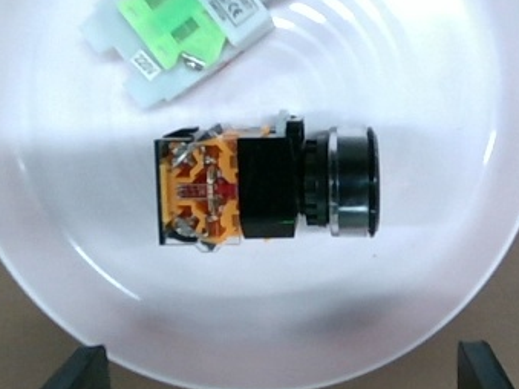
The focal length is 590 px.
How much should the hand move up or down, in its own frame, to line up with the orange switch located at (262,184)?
up 4.5 centimetres
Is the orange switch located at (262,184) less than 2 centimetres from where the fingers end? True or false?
false
